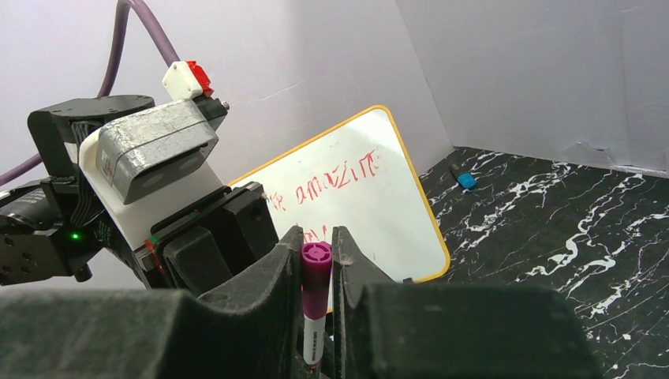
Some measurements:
how far do I still have to push forward to be even with the whiteboard at 342,181
In cm, please.
28.3 centimetres

how far sideways is the whiteboard at 342,181 from the tool tip
In cm, please.
right 2.4 centimetres

from the fingertips, is the magenta cap at 316,250 under 5.7 centimetres away
yes

